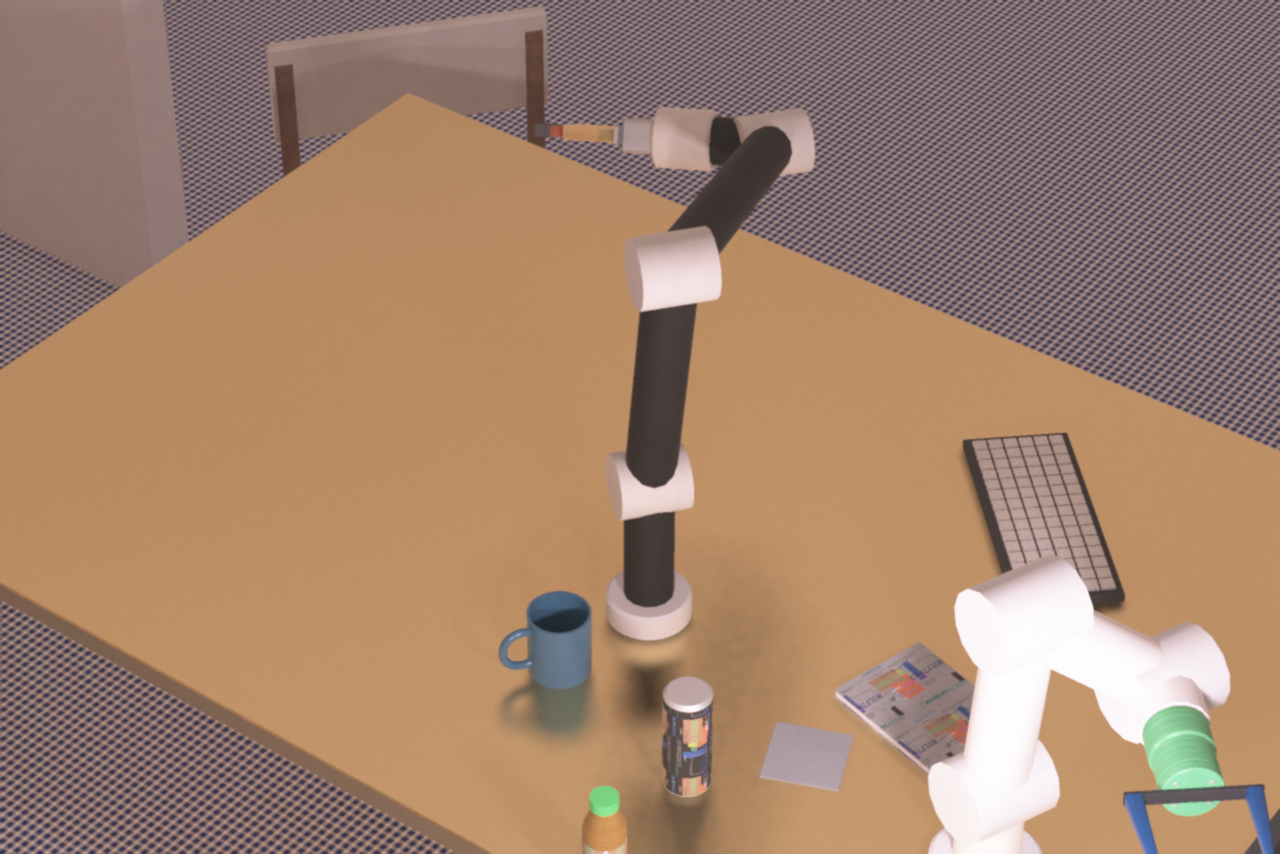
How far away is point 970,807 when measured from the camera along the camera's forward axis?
3023mm

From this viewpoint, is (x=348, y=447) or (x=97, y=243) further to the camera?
(x=97, y=243)

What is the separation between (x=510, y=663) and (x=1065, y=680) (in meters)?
0.620

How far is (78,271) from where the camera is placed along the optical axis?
17.938ft

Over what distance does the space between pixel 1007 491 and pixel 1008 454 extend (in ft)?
0.232

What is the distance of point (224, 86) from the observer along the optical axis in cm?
595.6

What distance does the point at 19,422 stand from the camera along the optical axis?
3747 mm

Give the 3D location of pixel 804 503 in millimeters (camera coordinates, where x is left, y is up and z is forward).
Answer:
(-197, -92, 3629)

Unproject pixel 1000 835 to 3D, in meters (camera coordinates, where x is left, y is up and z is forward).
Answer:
(-0.365, -0.413, 3.066)

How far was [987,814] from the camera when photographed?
3.016 m

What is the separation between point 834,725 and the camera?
3332 mm

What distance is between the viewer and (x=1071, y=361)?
207.32 inches

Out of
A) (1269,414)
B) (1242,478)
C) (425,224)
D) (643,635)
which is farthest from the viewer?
(1269,414)

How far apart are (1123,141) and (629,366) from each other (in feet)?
7.331

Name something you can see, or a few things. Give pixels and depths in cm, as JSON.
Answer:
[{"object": "keyboard", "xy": [1041, 508], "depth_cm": 360.1}, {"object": "tile", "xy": [807, 756], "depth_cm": 329.1}]

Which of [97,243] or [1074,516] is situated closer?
[1074,516]

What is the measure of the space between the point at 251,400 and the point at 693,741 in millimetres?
881

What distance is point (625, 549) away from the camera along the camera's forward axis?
3401 mm
